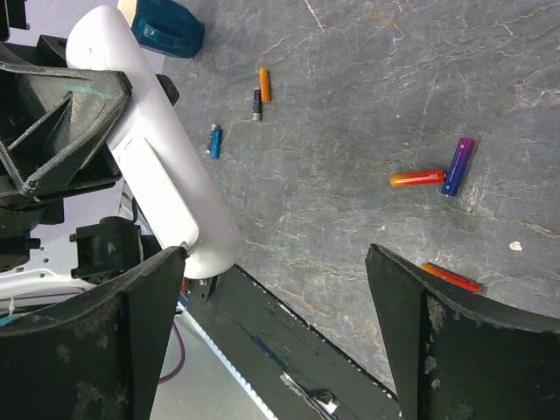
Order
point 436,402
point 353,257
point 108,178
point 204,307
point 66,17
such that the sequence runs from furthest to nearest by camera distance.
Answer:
1. point 66,17
2. point 204,307
3. point 353,257
4. point 108,178
5. point 436,402

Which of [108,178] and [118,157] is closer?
[118,157]

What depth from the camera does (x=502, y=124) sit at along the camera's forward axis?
23.6 centimetres

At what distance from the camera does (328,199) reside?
343 mm

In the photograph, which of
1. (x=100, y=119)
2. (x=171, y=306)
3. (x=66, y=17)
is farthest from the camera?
(x=66, y=17)

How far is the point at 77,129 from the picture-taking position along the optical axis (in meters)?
0.166

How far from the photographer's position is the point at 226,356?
447mm

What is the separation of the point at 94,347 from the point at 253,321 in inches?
13.80

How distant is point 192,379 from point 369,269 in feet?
1.489

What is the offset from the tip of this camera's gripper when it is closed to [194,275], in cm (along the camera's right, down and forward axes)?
(-3.9, 1.4, 2.1)

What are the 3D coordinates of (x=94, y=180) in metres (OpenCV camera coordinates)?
(-0.113, -0.018, 0.208)

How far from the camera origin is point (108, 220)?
1.464 feet

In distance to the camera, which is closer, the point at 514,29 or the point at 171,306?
the point at 171,306

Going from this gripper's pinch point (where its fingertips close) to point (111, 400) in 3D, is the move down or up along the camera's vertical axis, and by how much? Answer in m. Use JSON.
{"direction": "down", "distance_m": 0.029}

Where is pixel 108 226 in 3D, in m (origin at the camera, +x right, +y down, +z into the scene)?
(-0.218, 0.020, 0.438)

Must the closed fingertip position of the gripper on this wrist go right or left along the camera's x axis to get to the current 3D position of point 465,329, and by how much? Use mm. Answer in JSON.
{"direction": "right", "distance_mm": 42}

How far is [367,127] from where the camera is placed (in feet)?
1.032

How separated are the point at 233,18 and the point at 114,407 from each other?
51.2 centimetres

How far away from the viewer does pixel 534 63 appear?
0.225 meters

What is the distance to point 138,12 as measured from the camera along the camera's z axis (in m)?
0.456

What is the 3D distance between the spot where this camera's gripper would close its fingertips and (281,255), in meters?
0.241

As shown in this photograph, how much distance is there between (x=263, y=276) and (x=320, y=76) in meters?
0.233

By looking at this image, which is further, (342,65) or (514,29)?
(342,65)

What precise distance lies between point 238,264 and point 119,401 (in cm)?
35.6

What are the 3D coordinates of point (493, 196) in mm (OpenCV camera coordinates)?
(151, -10, 238)

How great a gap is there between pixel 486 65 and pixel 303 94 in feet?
0.594

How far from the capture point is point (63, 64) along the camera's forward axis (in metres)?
0.207
